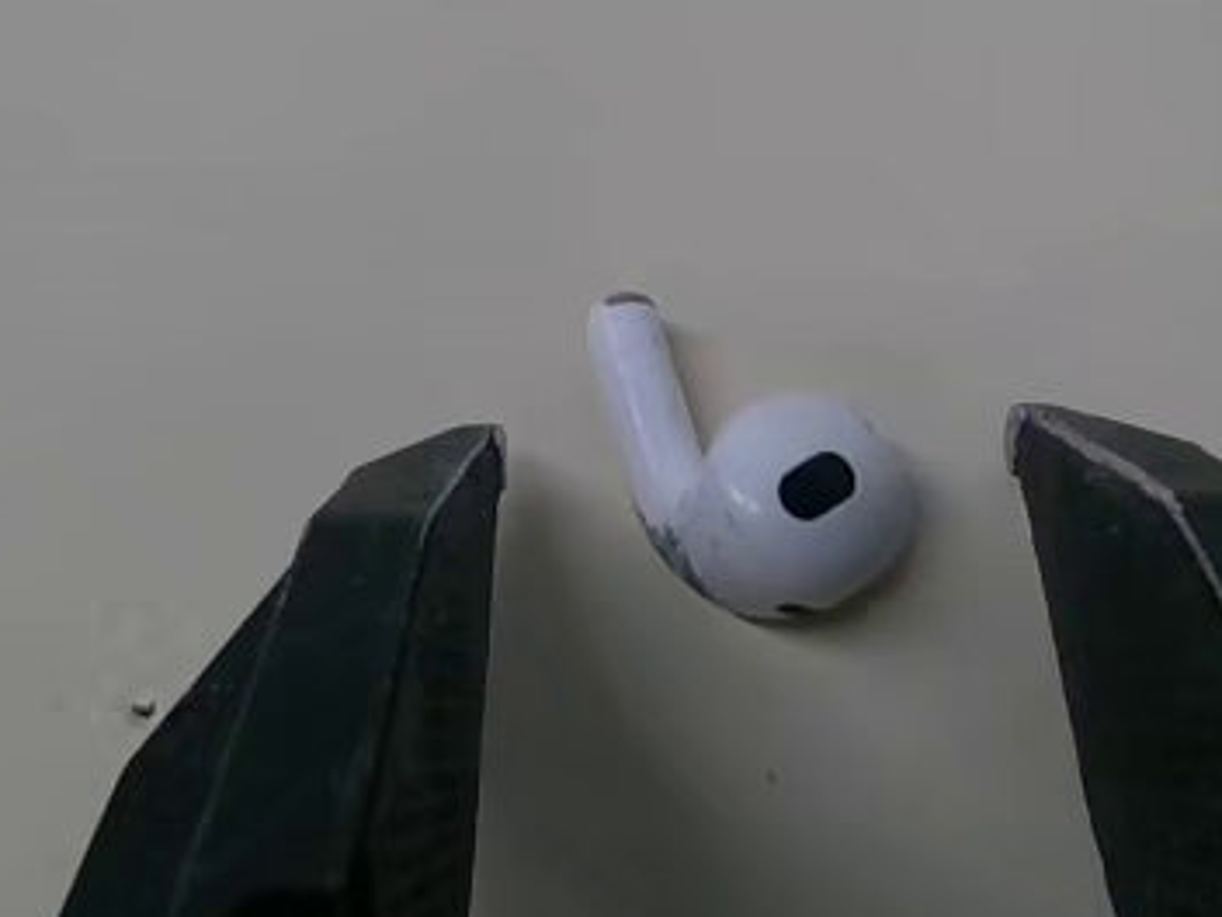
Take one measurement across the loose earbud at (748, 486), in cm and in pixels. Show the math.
Actual size ≈ 2.5 cm
Edge pixels: (611, 414), (897, 565)
Size in pixels = √((897 − 611)² + (565 − 414)²) = 323 px
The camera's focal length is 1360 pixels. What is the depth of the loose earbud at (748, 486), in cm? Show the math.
Depth = focal length × actual size / size in pixels = 1360 × 2.5 / 323 = 10.5 cm
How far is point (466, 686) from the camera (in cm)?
9.0
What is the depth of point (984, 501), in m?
0.103
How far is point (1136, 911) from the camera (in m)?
0.078
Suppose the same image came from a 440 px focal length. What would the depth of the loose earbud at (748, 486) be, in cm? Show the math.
Depth = focal length × actual size / size in pixels = 440 × 2.5 / 323 = 3.4 cm
